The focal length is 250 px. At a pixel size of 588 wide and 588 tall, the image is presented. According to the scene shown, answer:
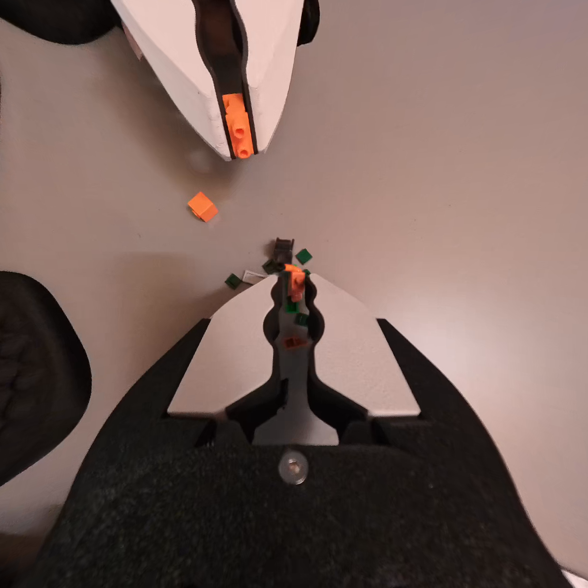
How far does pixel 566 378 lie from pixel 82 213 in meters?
0.336

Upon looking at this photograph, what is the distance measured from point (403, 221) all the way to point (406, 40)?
0.429ft

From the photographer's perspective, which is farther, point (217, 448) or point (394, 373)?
point (394, 373)

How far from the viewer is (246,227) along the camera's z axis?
0.552 ft

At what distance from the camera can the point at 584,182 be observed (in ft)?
0.531

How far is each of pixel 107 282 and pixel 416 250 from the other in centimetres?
20.9

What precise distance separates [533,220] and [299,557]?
0.712ft

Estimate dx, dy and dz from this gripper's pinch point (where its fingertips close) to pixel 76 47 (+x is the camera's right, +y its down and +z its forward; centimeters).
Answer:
(-16.2, -17.4, 3.9)

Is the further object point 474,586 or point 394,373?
point 394,373

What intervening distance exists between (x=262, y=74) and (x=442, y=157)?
0.451ft

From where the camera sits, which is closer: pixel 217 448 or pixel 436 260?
pixel 217 448

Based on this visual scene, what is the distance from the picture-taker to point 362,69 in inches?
6.84

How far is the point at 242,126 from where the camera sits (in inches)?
3.60

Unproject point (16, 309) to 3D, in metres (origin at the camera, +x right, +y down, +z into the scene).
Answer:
(-0.171, 0.010, 0.152)

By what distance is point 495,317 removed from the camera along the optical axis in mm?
157

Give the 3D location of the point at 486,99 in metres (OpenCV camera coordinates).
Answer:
(0.132, -0.133, 0.169)

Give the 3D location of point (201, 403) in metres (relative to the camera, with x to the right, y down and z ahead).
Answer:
(-0.025, 0.029, 0.065)

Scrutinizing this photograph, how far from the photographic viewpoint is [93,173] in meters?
0.175

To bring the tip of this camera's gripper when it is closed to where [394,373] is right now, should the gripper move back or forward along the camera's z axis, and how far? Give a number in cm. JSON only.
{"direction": "back", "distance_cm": 7.0}

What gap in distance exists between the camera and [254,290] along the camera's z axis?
0.111m

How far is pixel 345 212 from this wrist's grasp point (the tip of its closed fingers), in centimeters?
6.2

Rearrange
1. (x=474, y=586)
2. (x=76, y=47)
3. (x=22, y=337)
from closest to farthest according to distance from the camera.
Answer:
(x=474, y=586)
(x=22, y=337)
(x=76, y=47)

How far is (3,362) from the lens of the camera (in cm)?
14.7

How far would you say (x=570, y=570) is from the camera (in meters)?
0.144

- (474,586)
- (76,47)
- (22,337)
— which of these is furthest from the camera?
(76,47)

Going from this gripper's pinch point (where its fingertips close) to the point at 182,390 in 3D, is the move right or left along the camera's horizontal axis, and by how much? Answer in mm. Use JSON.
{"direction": "left", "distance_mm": 31}
